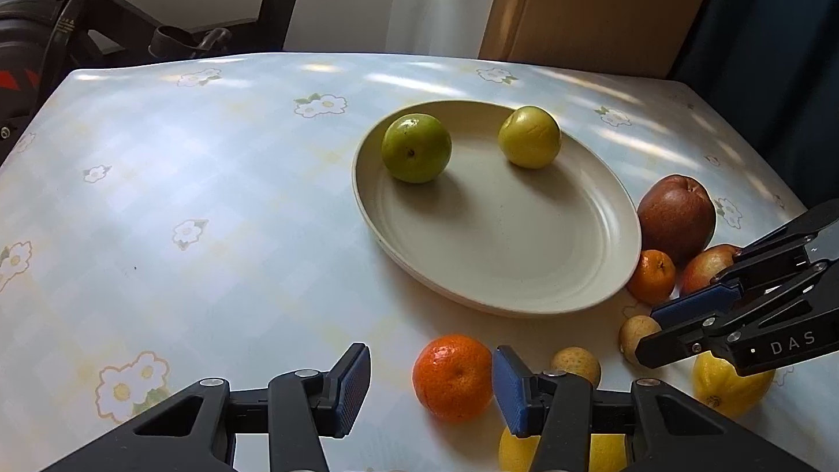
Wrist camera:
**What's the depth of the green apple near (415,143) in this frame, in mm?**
264 millimeters.

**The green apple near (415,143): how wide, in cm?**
4.6 centimeters.

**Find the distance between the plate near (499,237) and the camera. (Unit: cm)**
27.5 centimeters.

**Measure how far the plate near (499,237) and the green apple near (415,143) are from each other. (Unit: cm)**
8.0 centimeters.

